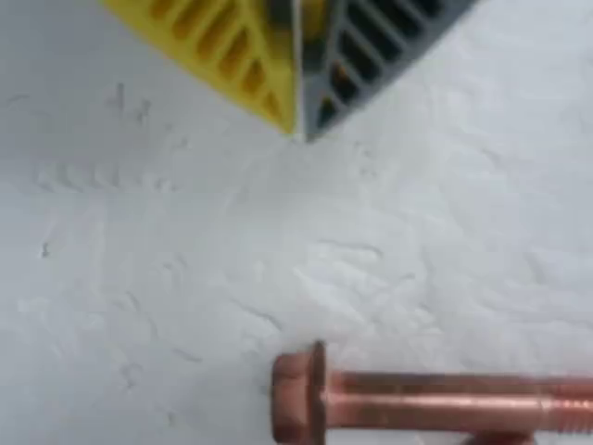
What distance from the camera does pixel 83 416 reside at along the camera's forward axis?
0.14 metres

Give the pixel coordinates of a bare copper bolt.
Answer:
(416, 402)

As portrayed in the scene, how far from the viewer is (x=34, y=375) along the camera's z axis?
143 mm
